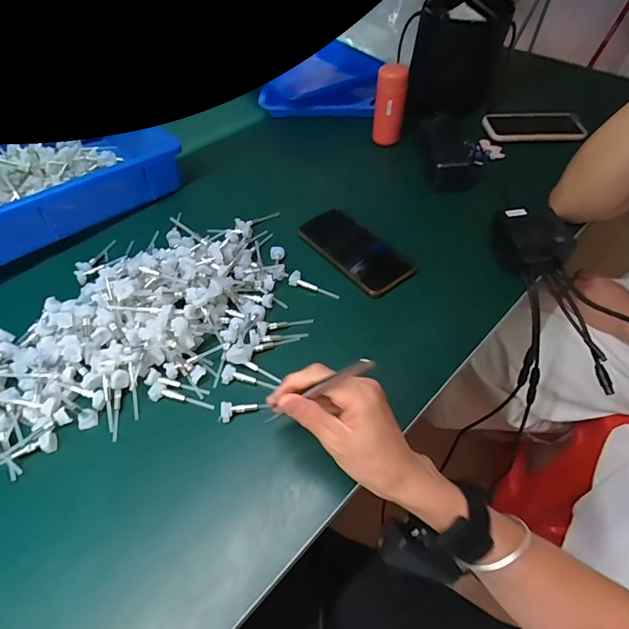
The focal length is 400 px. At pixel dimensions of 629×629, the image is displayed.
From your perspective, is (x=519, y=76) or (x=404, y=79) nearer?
(x=404, y=79)

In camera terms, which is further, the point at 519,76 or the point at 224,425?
the point at 519,76

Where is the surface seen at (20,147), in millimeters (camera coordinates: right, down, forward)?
(-456, -259, 615)

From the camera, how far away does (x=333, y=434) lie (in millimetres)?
304

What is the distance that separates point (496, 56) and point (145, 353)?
733 millimetres

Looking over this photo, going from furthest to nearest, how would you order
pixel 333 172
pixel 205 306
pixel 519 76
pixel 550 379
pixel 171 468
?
pixel 519 76, pixel 333 172, pixel 550 379, pixel 205 306, pixel 171 468

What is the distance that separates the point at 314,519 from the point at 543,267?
0.40 metres

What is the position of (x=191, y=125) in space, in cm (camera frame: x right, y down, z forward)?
(-24.0, -37.0, 77.5)

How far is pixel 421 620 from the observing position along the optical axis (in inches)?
16.80

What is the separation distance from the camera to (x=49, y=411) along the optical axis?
38.8cm

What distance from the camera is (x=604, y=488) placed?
597 mm

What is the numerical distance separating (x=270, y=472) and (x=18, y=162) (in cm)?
58.2

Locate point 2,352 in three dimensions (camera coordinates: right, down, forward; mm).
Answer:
(-336, 41, 426)

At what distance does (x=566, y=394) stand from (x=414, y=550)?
47.7 centimetres

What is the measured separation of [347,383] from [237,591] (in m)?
0.18

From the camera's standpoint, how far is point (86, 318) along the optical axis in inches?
16.85

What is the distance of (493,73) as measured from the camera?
2.265 ft

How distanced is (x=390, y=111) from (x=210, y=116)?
1.220 ft

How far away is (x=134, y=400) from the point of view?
0.40m

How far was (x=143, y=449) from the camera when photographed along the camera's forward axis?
1.259 feet

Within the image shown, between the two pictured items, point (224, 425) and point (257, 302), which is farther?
point (257, 302)

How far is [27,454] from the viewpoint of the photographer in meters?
0.37

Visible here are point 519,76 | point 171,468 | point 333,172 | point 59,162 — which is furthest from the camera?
point 519,76
